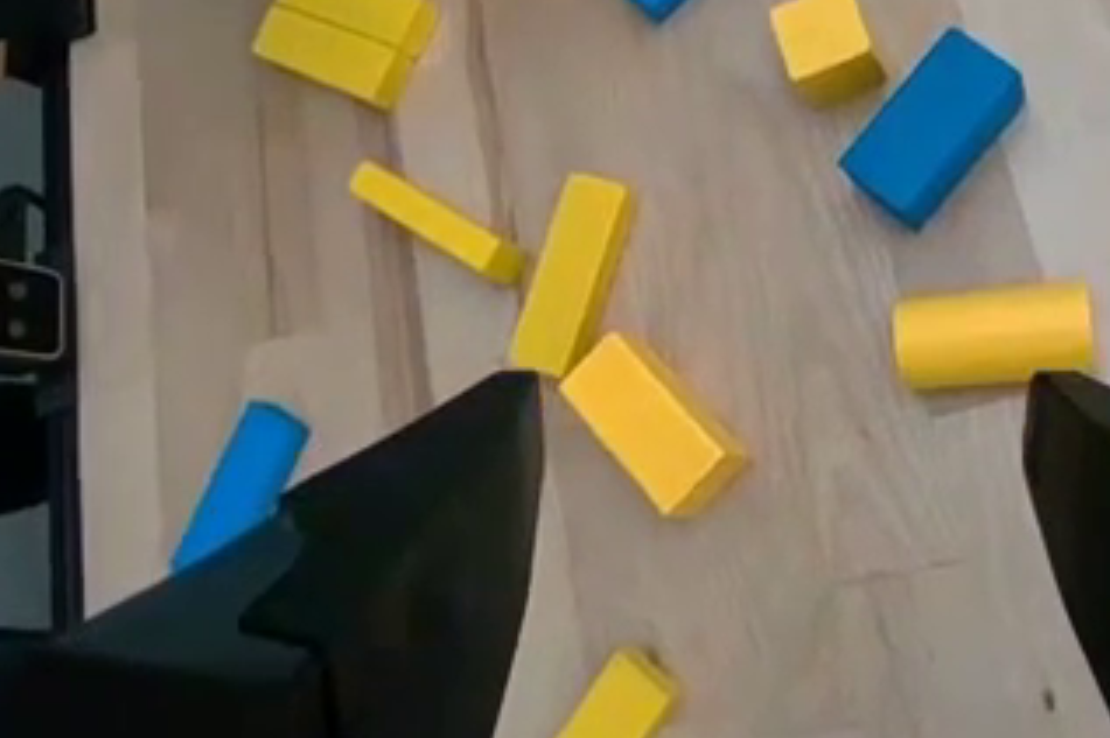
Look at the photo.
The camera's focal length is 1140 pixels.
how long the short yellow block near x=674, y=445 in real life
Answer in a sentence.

It measures roughly 6.4 cm.

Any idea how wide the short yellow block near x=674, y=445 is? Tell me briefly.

3.2 cm

